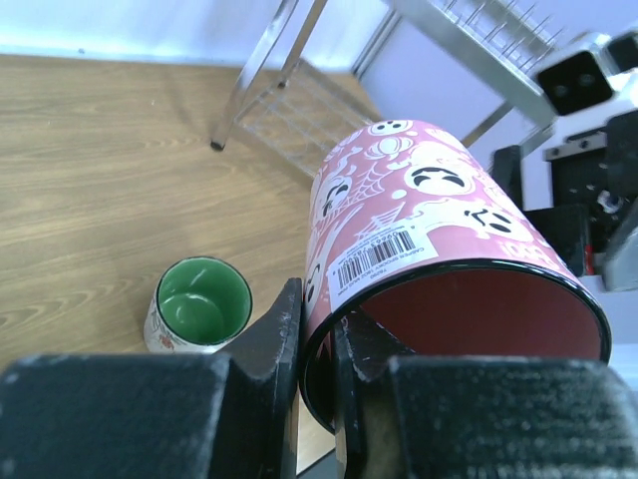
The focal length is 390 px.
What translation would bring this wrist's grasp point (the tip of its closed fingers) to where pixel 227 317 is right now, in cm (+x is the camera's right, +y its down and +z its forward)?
(-11.5, 8.1, 33.9)

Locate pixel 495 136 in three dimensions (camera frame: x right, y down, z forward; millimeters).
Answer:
(360, -211, 792)

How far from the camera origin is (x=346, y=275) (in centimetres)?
10.2

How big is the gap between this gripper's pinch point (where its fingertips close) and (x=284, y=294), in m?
0.03

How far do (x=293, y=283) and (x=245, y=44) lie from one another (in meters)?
0.79

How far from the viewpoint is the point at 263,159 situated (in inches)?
27.54

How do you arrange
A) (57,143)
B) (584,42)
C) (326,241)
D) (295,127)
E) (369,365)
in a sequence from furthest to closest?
(295,127) > (57,143) > (584,42) > (326,241) > (369,365)

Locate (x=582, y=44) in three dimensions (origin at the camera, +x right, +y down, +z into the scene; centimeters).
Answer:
(16.4, -12.1, 24.0)

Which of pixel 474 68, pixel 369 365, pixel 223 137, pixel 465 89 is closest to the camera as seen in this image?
pixel 369 365

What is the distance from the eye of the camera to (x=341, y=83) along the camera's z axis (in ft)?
3.19

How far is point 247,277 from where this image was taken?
566 mm

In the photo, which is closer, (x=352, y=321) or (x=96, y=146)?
(x=352, y=321)

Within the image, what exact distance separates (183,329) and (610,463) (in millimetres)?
501

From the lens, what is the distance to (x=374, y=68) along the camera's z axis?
1013 mm

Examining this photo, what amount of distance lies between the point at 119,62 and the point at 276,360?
74.7 cm

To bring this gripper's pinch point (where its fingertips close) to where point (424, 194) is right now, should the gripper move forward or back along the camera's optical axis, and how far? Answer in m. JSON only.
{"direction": "back", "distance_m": 0.033}

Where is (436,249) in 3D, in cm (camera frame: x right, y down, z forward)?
(2.8, 0.3, 9.4)

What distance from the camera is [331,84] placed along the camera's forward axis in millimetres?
801

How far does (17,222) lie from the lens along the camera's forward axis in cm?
45.9

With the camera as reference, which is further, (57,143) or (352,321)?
(57,143)

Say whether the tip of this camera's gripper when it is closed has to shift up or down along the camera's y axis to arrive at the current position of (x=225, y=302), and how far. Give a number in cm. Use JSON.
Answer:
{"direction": "down", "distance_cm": 6.2}

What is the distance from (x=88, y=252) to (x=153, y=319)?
0.512ft

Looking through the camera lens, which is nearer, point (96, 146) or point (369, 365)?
point (369, 365)

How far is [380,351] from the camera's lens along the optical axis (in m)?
0.08

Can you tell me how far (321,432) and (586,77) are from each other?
0.47 metres

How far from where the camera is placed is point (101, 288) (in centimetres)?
46.5

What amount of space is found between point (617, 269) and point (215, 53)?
0.79 m
